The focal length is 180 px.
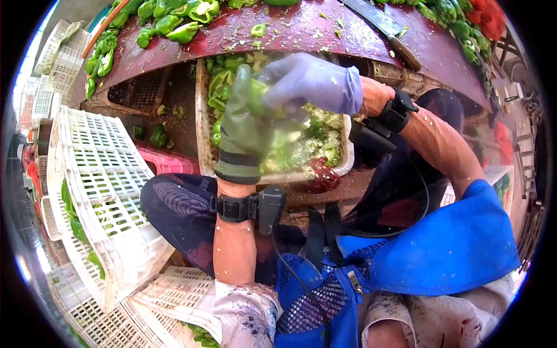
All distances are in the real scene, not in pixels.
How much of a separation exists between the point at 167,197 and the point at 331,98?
0.898 ft

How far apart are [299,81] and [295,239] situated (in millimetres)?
283

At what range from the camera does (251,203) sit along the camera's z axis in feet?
0.772

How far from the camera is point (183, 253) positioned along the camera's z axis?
25.3 cm

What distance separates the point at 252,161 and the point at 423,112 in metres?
0.232

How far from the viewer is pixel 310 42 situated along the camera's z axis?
0.979ft

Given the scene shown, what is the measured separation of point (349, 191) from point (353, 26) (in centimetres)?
55.9

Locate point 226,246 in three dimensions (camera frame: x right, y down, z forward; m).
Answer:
(-0.072, 0.118, 0.225)

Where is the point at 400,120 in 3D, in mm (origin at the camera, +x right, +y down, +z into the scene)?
(149, -51, 173)

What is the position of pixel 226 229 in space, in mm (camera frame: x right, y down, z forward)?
(-69, 92, 227)

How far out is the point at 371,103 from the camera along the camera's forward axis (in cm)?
17.6

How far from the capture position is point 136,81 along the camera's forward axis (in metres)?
0.713

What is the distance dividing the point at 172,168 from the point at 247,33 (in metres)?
0.438

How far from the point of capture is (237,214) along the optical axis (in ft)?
0.731

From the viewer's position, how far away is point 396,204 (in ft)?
0.894

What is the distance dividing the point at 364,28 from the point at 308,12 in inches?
5.26

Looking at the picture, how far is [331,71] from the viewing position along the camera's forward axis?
16.7 centimetres

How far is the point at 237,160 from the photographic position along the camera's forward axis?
219 mm
